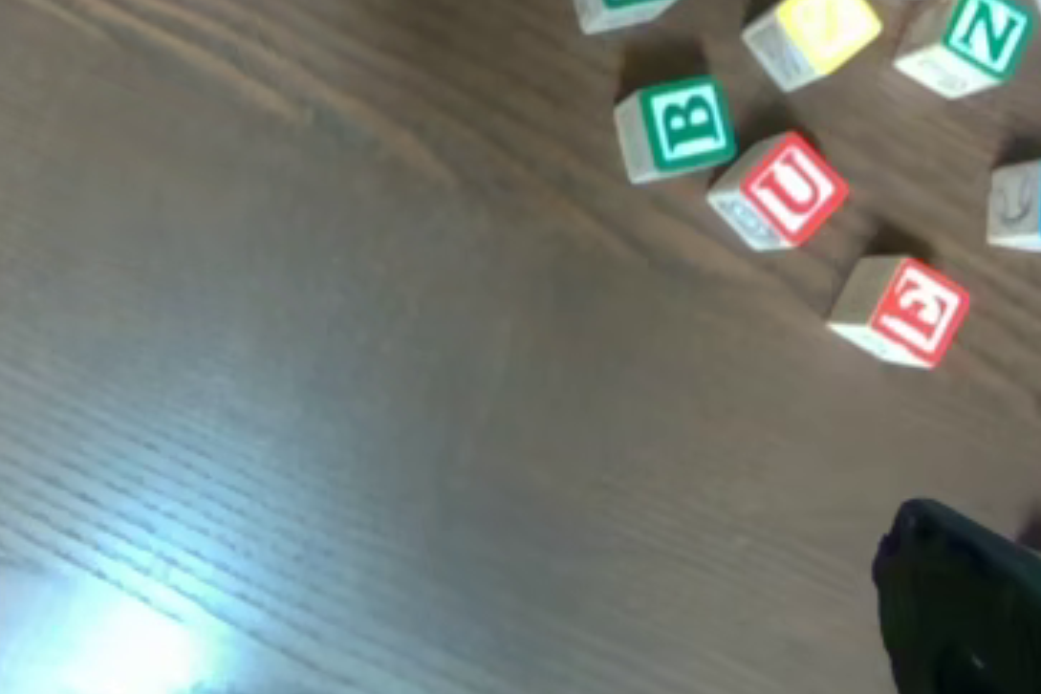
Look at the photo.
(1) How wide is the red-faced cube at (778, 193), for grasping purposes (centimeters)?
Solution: 4.0
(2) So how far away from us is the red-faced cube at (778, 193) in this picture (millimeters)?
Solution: 324
